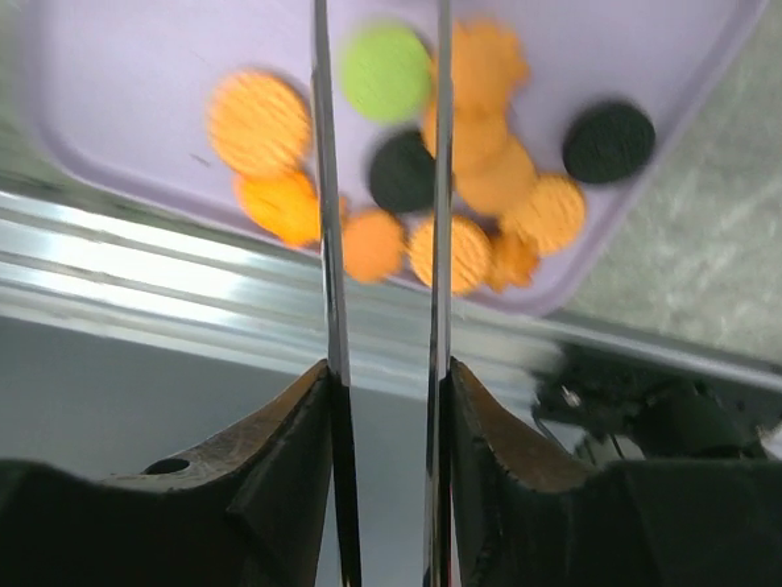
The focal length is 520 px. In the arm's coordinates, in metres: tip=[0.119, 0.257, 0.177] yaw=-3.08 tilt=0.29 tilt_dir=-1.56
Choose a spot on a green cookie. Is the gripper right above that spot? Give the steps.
Green cookie: pixel (387, 81)
Where the gripper would land: (397, 188)
Error right in the image ≈ -0.005 m
Error up in the image ≈ 0.052 m
Image right, in the arm's axes = (cos(yaw), sin(yaw)) = (cos(-3.08), sin(-3.08)) = (-0.998, -0.062)
Image up, in the arm's axes = (-sin(yaw), cos(yaw)) = (0.062, -0.998)
Move = error right × image right + error up × image up = -0.005 × (-0.998, -0.062) + 0.052 × (0.062, -0.998) = (0.008, -0.052) m
New position = tip + move = (0.119, 0.257) + (0.008, -0.052) = (0.127, 0.205) m
Distance to move = √(0.008² + (-0.052)²) = 0.053 m
Lined up (within 0.02 m)? 0.053 ≥ 0.02, so no
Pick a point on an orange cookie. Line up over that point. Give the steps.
Orange cookie: pixel (260, 128)
Where the gripper would land: (397, 188)
Error right in the image ≈ -0.065 m
Error up in the image ≈ 0.033 m
Image right, in the arm's axes = (cos(yaw), sin(yaw)) = (cos(-3.08), sin(-3.08)) = (-0.998, -0.062)
Image up, in the arm's axes = (-sin(yaw), cos(yaw)) = (0.062, -0.998)
Move = error right × image right + error up × image up = -0.065 × (-0.998, -0.062) + 0.033 × (0.062, -0.998) = (0.067, -0.029) m
New position = tip + move = (0.119, 0.257) + (0.067, -0.029) = (0.186, 0.228) m
Distance to move = √(0.067² + (-0.029)²) = 0.073 m
Lined up to begin with (within 0.02 m)? 0.073 ≥ 0.02, so no
